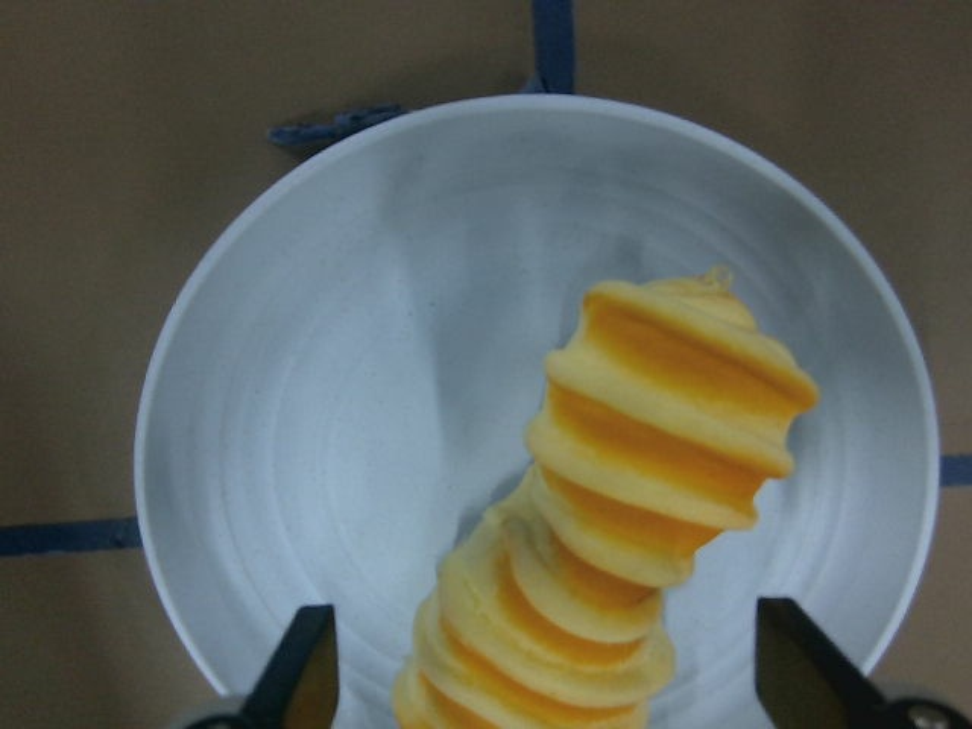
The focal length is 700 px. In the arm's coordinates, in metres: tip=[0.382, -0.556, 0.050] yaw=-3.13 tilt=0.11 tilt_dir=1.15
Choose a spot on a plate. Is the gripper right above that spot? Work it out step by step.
Plate: pixel (342, 394)
Going straight down, the gripper lands at: (542, 623)
Error right in the picture ≈ -0.054 m
Error up in the picture ≈ 0.044 m
Picture right, in the arm's axes = (cos(yaw), sin(yaw)) = (cos(-3.13), sin(-3.13)) = (-1.000, -0.012)
Picture up, in the arm's axes = (-sin(yaw), cos(yaw)) = (0.012, -1.000)
Move = error right · picture right + error up · picture up = -0.054 · (-1.000, -0.012) + 0.044 · (0.012, -1.000) = (0.055, -0.043) m
New position = tip + move = (0.382, -0.556) + (0.055, -0.043) = (0.437, -0.599) m
Distance to move = √(0.055² + (-0.043)²) = 0.070 m
Lined up (within 0.02 m)? 0.070 ≥ 0.02, so no
